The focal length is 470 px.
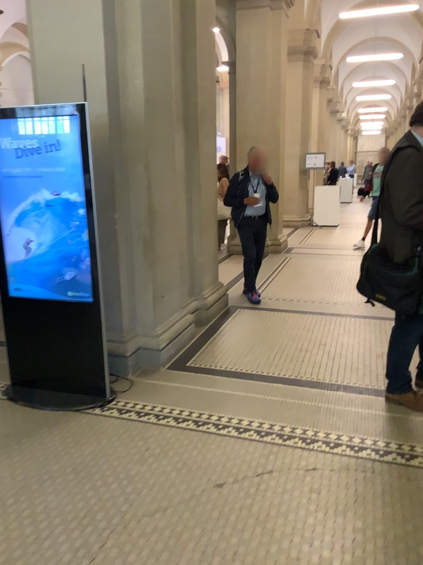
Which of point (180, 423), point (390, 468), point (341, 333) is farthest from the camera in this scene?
point (341, 333)

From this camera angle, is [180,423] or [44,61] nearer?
[180,423]

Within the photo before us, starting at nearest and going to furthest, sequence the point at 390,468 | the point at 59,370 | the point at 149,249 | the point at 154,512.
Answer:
the point at 154,512, the point at 390,468, the point at 59,370, the point at 149,249

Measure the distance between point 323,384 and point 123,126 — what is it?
223 centimetres

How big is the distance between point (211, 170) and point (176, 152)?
19.3 inches

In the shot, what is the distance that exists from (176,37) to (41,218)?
217cm

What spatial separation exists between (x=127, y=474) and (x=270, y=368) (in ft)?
4.95

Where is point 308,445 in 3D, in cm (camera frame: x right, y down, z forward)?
(52, 88, 251)

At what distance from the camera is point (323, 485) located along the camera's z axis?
86.5 inches

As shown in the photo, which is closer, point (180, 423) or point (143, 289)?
point (180, 423)

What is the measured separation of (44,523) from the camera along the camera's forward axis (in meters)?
1.98

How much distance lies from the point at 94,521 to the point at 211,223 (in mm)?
3269

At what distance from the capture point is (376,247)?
8.81 feet

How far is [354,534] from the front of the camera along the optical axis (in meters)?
1.90

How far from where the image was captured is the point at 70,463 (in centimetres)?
239

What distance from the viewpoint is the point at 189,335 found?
4.08 meters

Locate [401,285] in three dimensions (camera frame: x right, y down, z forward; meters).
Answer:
(1.03, 0.02, 2.56)

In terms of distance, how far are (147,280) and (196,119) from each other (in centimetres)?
171

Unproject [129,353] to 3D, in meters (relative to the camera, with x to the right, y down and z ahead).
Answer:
(-0.60, 0.53, 3.40)

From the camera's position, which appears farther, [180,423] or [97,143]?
[97,143]

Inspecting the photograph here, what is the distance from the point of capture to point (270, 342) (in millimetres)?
4039

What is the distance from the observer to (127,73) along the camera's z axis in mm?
3119

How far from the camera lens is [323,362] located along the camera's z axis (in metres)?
3.58
